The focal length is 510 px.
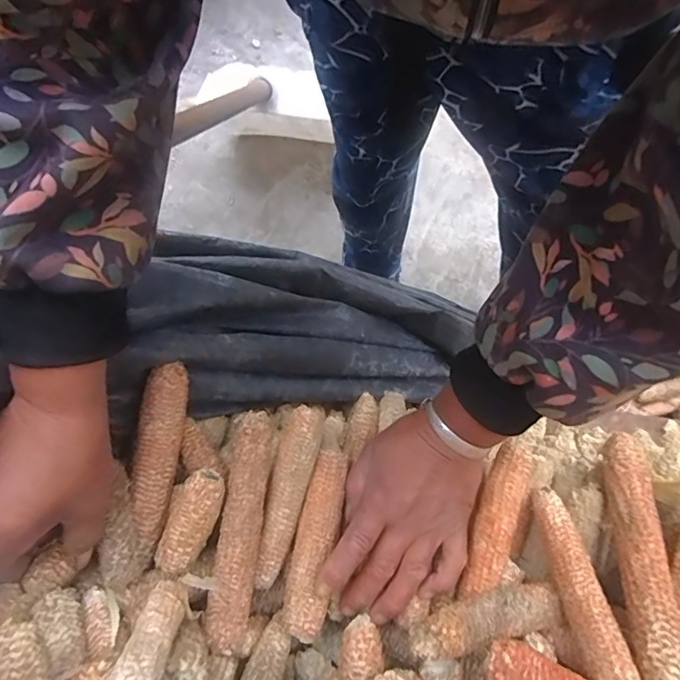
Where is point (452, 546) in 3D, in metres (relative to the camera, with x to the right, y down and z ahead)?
(0.082, 0.150, 0.369)

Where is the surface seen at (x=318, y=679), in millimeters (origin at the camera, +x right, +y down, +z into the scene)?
(-16, 248, 368)

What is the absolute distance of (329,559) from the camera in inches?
13.98

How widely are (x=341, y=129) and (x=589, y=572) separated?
56.2 cm

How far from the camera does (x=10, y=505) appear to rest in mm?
284

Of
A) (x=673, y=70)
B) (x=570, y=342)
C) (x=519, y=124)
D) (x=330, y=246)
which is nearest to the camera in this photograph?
(x=673, y=70)

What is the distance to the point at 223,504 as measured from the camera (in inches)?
14.49

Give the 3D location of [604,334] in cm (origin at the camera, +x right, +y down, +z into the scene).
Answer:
(14.5, -0.3, 28.0)

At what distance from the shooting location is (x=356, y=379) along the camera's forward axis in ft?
1.651

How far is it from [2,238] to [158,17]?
0.147 metres

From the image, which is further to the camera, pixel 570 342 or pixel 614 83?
pixel 614 83

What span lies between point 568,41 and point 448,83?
28.0cm

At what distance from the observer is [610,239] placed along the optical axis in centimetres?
27.1

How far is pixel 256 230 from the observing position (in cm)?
121.7

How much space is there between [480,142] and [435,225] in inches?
23.42

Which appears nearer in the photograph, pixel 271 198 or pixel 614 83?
pixel 614 83

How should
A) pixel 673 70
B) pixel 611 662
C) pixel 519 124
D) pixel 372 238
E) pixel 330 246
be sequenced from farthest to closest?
pixel 330 246, pixel 372 238, pixel 519 124, pixel 611 662, pixel 673 70

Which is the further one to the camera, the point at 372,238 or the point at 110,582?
the point at 372,238

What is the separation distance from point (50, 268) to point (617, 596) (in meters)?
0.442

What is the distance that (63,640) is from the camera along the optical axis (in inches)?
11.74

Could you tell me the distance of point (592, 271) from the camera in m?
0.278

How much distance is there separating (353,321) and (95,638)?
0.329 metres

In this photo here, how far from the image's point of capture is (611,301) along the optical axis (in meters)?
0.269
